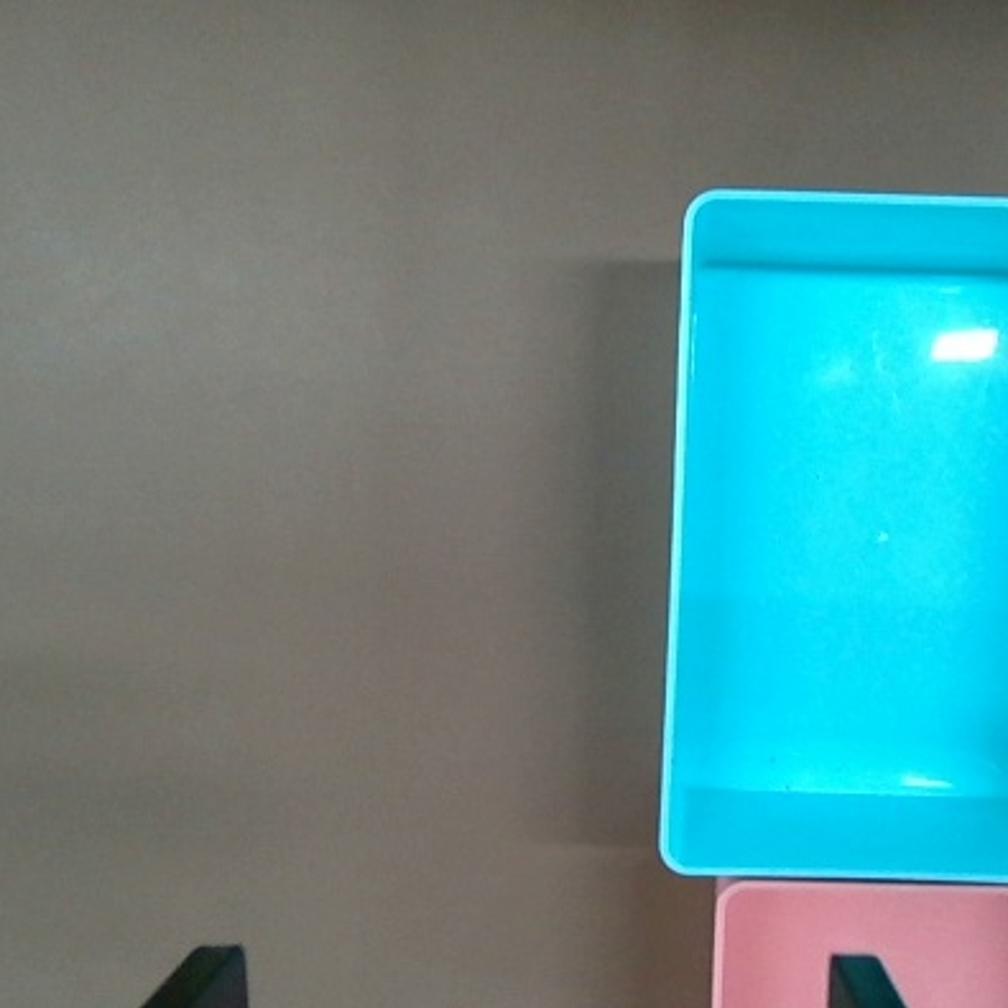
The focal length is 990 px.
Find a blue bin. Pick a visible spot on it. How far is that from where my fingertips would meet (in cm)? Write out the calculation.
Where the fingertips would meet: at (546, 976), depth ≈ 16.4 cm
Blue bin: at (942, 396), depth ≈ 54.9 cm
Ahead = object depth - fingertip depth = 54.9 - 16.4 = 38.5 cm
Right of the fingertips ≈ 19.6 cm
Down from the fingertips ≈ -18.2 cm
Total distance = √(ahead² + right² + down²) = √(38.5² + 19.6² + (-18.2)²) = 46.9 cm
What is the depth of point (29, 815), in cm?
59.5
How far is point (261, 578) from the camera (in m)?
0.57
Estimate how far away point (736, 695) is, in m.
0.58
